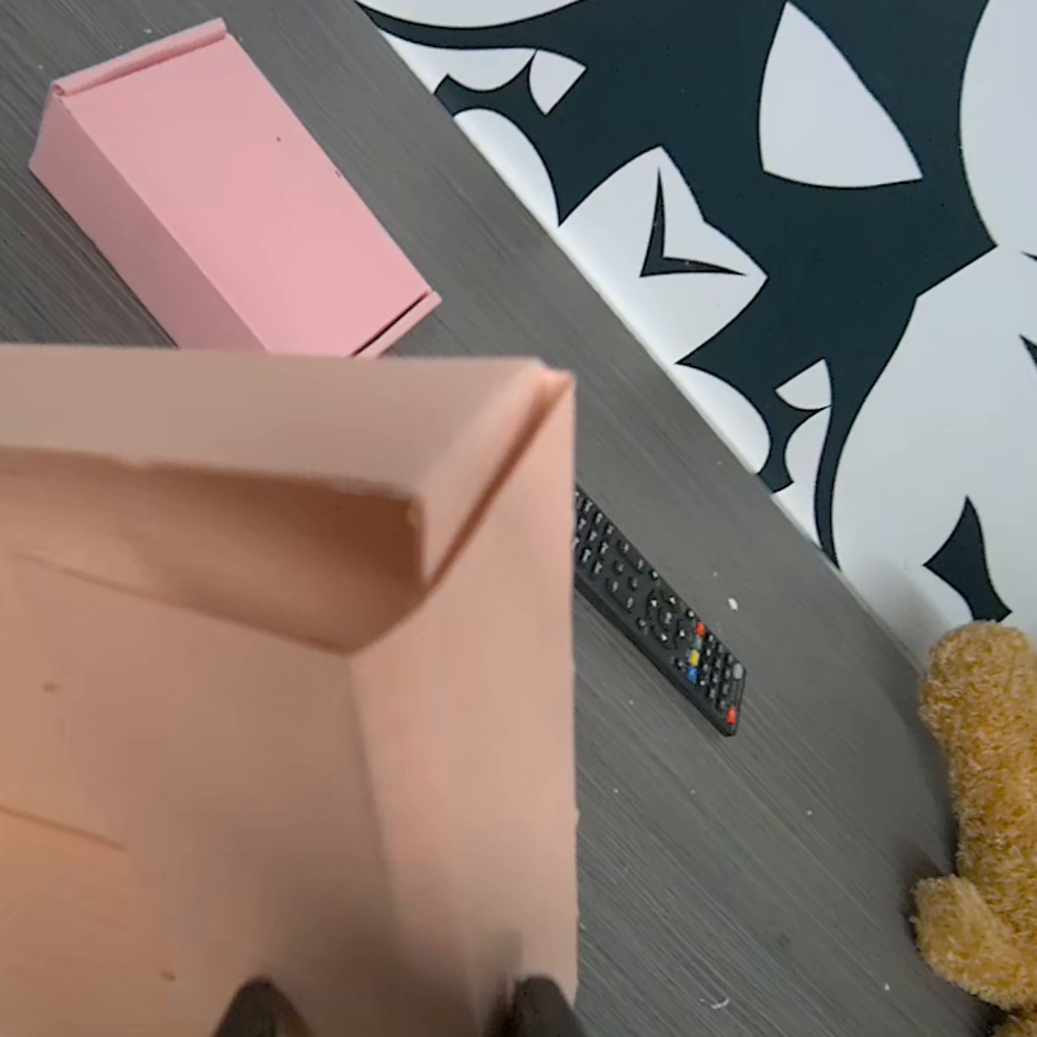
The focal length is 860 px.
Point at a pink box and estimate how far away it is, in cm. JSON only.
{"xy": [186, 166], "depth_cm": 35.4}
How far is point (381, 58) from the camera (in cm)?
53.1
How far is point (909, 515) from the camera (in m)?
0.599
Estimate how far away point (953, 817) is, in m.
0.573
